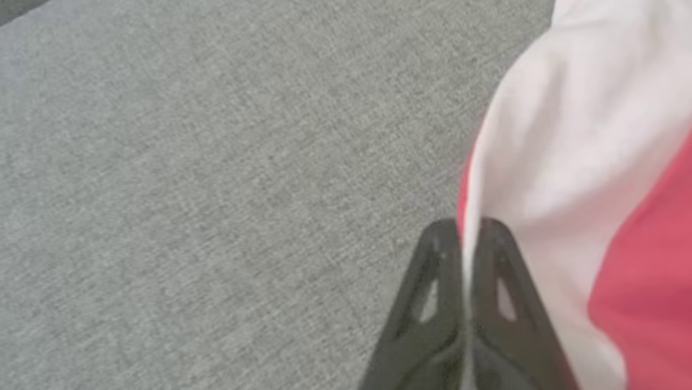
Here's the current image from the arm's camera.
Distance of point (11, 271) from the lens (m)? about 0.173 m
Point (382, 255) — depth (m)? about 0.150 m
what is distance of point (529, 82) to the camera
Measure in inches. about 4.4 in
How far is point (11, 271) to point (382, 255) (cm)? about 9.3 cm
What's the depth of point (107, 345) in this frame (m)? about 0.158 m
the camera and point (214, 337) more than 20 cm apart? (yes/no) no
